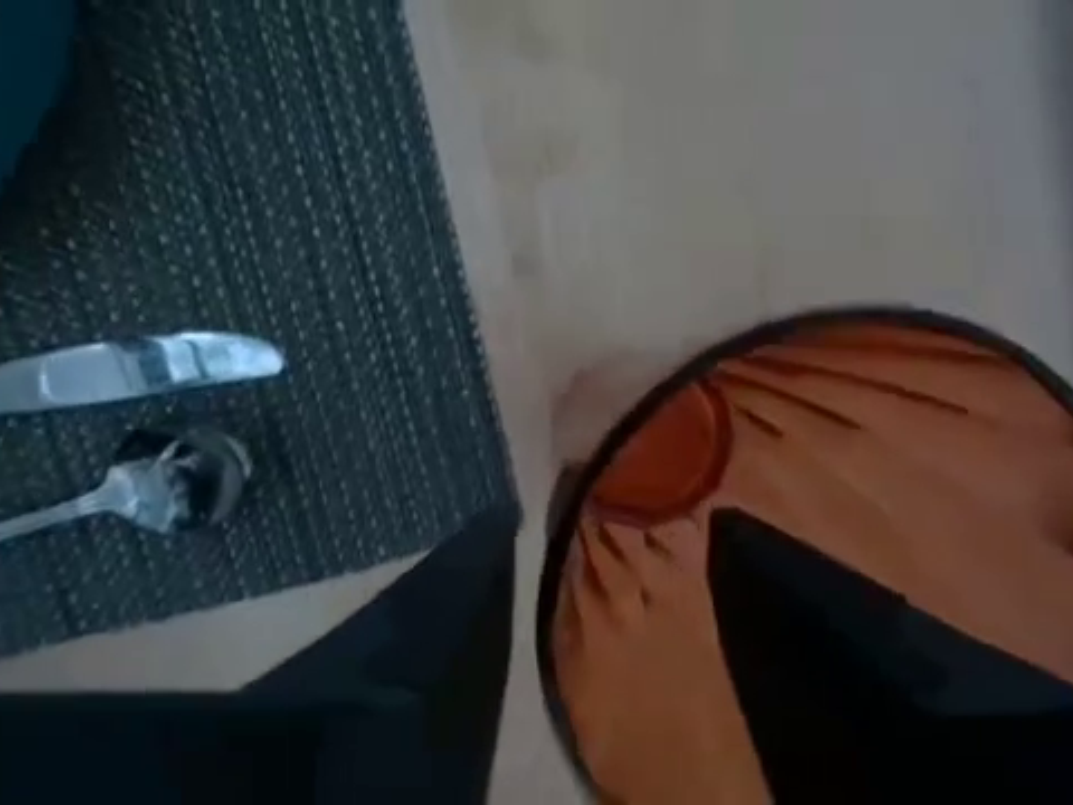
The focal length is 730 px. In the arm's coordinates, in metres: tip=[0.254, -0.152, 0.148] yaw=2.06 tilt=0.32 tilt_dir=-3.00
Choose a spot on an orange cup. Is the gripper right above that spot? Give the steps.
Orange cup: pixel (875, 515)
Spot straight below the gripper: (525, 433)
Gap right in the picture ~ 0.130 m
Gap up in the picture ~ -0.031 m
Picture right, in the arm's axes = (cos(yaw), sin(yaw)) = (cos(2.06), sin(2.06)) = (-0.470, 0.883)
Picture up, in the arm's axes = (-sin(yaw), cos(yaw)) = (-0.883, -0.470)
Move = gap right * picture right + gap up * picture up = 0.130 * (-0.470, 0.883) + (-0.031) * (-0.883, -0.470) = (-0.034, 0.129) m
Target = tip + move = (0.254, -0.152) + (-0.034, 0.129) = (0.220, -0.023) m
Distance to move = sqrt((-0.034)**2 + 0.129**2) = 0.133 m
Lined up (within 0.02 m)? 0.133 >= 0.02, so no
